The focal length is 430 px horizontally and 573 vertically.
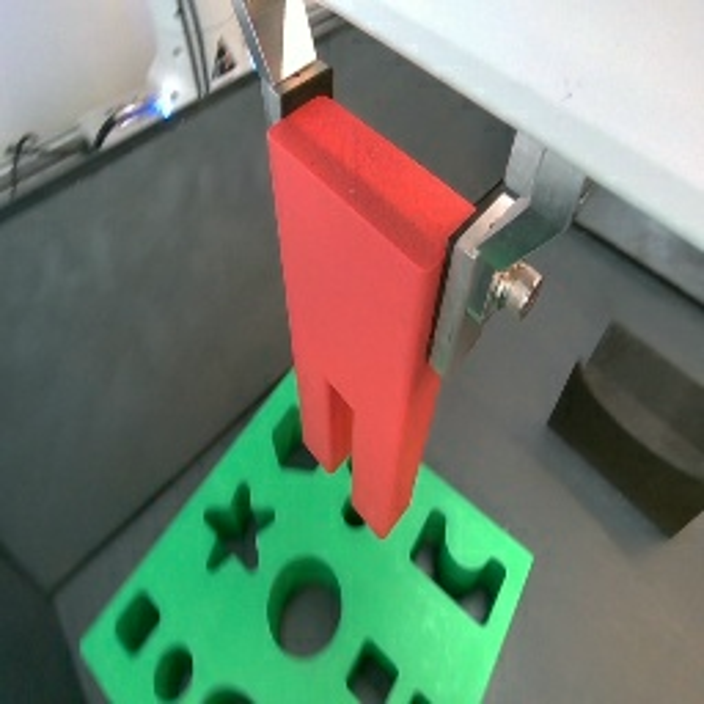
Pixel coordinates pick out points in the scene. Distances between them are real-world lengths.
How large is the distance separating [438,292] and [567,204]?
3.8 cm

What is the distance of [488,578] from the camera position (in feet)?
1.086

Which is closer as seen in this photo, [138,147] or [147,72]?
[138,147]

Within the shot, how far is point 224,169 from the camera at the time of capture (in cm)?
41.5

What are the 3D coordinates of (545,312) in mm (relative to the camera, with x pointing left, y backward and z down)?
(-231, -490, -37)

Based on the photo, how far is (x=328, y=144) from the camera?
13.7 centimetres

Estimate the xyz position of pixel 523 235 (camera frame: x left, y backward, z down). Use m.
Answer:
(-0.042, -0.099, -0.021)

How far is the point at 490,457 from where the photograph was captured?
1.333ft

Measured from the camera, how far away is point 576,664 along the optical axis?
322 millimetres

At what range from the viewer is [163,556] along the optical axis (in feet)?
1.049

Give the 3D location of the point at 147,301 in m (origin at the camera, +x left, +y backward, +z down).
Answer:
(0.176, -0.385, -0.036)

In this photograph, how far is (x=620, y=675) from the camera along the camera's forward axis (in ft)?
1.043

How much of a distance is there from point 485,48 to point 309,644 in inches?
13.23

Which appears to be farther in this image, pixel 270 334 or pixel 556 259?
pixel 556 259

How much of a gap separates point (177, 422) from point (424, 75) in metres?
0.417

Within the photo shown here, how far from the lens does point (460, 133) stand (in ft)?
1.824

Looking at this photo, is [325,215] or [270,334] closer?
[325,215]

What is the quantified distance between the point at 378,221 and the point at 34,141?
2.683 feet

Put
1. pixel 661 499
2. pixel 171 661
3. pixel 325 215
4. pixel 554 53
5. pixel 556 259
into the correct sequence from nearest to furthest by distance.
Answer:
1. pixel 554 53
2. pixel 325 215
3. pixel 171 661
4. pixel 661 499
5. pixel 556 259

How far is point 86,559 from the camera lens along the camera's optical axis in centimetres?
36.9

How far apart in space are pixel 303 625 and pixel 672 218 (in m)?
0.336

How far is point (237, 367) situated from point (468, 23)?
38.0cm

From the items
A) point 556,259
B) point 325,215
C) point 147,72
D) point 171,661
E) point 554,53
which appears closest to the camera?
point 554,53
